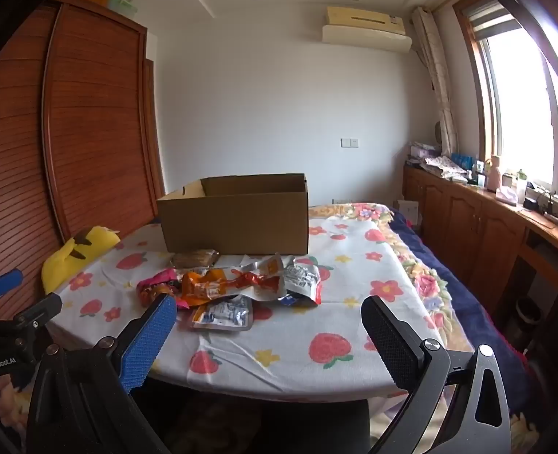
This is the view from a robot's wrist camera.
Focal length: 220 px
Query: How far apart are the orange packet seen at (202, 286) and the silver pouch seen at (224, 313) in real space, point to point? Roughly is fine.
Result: 5cm
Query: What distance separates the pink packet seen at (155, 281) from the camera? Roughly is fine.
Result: 31cm
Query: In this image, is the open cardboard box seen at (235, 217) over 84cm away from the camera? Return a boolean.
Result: False
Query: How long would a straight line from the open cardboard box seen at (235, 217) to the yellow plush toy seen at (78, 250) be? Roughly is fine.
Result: 65cm
